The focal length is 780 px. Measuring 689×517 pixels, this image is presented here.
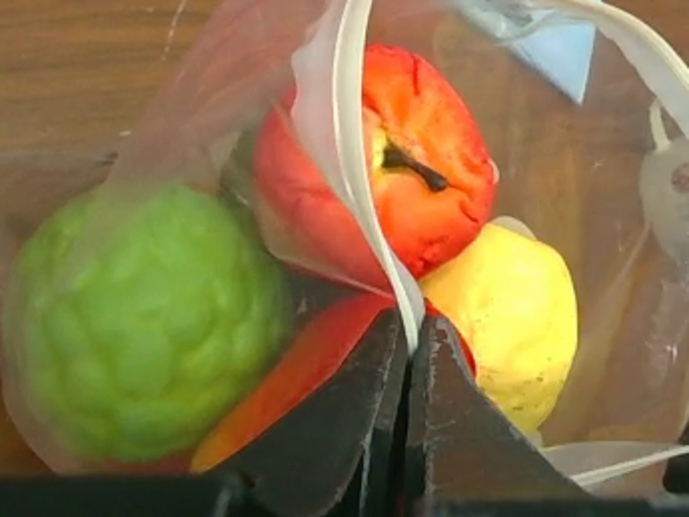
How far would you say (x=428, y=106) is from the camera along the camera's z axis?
203 millimetres

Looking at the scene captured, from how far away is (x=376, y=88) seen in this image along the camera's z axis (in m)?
0.197

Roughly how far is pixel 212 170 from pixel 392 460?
5.48 inches

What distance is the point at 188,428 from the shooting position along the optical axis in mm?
214

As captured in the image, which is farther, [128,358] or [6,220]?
[6,220]

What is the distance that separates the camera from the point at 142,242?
0.703 feet

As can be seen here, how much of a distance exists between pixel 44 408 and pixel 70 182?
0.146 m

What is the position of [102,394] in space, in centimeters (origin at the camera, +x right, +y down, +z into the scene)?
(-6.1, 3.5, 21.4)

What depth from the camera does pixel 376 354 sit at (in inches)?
4.68

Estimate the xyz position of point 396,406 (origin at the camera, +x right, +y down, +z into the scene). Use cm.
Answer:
(0.7, 1.9, 10.2)

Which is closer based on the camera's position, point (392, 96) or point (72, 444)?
point (392, 96)

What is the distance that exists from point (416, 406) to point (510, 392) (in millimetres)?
137

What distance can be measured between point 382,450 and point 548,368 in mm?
159

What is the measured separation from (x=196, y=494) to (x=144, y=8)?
37.8cm

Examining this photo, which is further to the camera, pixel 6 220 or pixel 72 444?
pixel 6 220

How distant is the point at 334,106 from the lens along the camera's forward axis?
0.139 m

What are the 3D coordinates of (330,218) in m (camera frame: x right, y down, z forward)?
(-0.003, -0.009, 0.181)

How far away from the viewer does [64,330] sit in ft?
0.712

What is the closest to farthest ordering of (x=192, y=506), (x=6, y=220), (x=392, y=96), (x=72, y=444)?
(x=192, y=506) < (x=392, y=96) < (x=72, y=444) < (x=6, y=220)

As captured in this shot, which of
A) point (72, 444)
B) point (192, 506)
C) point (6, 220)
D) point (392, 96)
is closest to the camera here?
point (192, 506)

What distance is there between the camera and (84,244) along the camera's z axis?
0.223 m

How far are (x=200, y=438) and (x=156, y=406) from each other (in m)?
0.014

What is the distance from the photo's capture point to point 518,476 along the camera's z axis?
0.076 m
